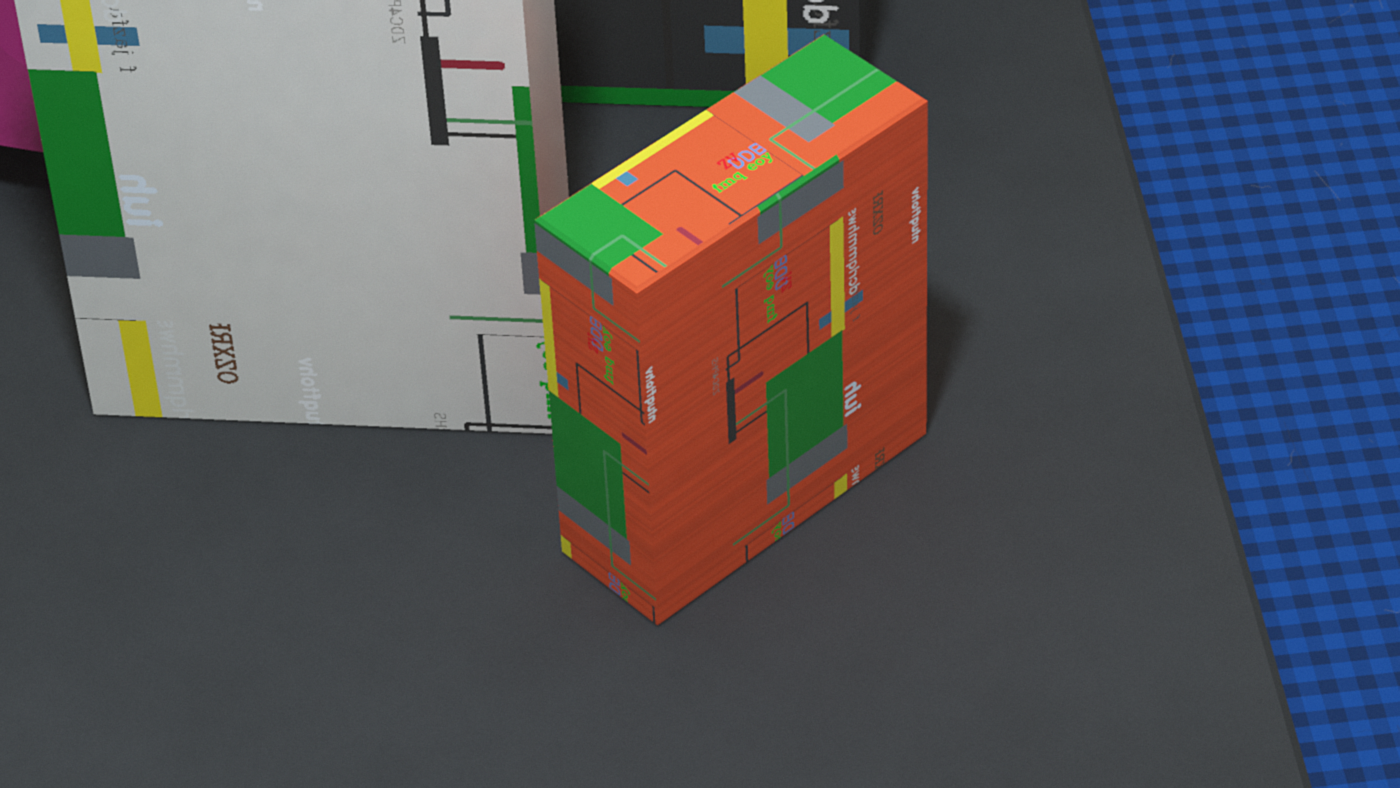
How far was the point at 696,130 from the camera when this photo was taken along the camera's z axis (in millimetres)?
787

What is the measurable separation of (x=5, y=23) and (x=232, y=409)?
5.49 inches

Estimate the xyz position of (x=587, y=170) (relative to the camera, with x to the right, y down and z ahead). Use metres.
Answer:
(-0.024, -0.048, 0.916)

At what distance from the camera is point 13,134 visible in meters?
0.904

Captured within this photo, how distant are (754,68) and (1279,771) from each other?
21.5 centimetres

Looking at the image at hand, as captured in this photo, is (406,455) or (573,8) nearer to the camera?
(406,455)

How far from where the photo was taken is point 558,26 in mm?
916

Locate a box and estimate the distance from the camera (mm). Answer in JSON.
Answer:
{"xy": [737, 324], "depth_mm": 785}

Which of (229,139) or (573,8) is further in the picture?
(573,8)

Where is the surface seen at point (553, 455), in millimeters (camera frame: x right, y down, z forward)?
(-30, 12, 855)

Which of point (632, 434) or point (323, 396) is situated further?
point (323, 396)

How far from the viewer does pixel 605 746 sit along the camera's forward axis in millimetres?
799

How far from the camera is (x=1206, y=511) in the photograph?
2.747ft

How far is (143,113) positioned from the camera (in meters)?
0.807

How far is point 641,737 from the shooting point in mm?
800

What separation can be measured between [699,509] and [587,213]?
0.228ft

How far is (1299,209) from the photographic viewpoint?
1974 mm

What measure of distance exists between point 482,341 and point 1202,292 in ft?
3.705
